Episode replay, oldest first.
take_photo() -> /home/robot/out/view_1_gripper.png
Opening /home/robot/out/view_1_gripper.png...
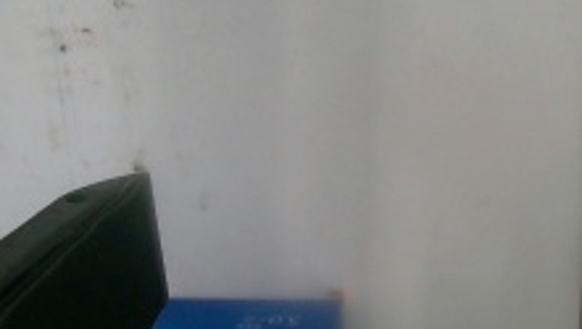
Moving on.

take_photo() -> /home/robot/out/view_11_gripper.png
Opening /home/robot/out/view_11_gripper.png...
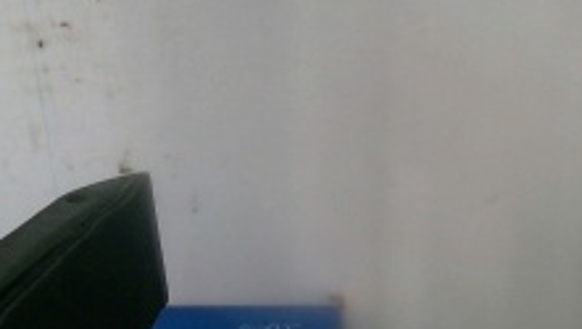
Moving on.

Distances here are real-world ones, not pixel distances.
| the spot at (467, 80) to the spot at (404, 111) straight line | 4 cm |
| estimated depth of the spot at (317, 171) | 31 cm |
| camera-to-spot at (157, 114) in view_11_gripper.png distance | 32 cm |
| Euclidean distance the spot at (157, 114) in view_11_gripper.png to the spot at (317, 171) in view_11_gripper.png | 9 cm |
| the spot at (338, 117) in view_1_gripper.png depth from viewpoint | 32 cm |
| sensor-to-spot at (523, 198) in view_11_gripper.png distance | 29 cm |
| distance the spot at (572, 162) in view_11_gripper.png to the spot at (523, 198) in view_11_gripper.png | 3 cm |
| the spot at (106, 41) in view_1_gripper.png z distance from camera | 33 cm |
